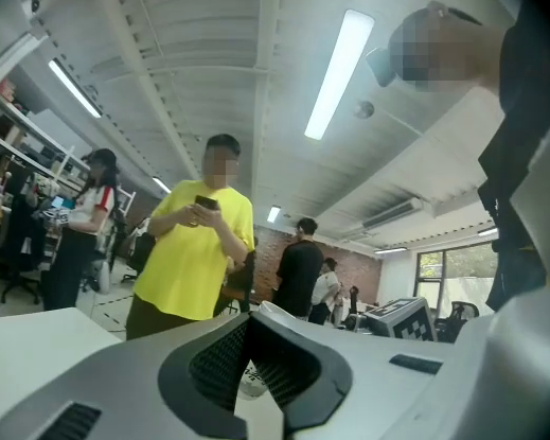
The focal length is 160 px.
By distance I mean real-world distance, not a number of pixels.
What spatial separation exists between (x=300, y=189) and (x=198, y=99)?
2.434 m

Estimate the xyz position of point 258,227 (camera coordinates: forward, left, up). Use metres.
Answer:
(5.086, 0.537, -0.235)

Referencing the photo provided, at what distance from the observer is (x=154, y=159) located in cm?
311.8

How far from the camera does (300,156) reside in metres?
2.465

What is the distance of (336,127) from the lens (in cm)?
182.2

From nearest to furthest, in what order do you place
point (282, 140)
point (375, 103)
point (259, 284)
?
point (375, 103) → point (282, 140) → point (259, 284)

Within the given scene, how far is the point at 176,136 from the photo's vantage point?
2326 mm

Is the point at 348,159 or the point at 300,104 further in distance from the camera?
the point at 348,159

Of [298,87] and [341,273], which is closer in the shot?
[298,87]

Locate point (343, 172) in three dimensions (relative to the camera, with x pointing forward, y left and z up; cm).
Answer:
(256.2, -114.2, 78.9)

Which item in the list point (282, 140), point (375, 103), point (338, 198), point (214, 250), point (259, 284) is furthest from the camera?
point (259, 284)

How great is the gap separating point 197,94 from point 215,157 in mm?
1710

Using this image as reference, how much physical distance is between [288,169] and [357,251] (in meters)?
4.144

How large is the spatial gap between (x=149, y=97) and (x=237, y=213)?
219.2 centimetres

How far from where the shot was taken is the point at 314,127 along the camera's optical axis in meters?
1.466

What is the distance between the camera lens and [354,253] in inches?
208.45

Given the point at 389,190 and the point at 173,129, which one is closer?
the point at 173,129

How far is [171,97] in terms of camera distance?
1623mm

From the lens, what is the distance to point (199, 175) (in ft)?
11.963

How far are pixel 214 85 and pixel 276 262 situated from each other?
4455 millimetres

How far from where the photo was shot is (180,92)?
157.3 cm

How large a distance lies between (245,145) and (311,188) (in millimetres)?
1536

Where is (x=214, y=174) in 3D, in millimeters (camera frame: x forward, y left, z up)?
(752, 297, 232)
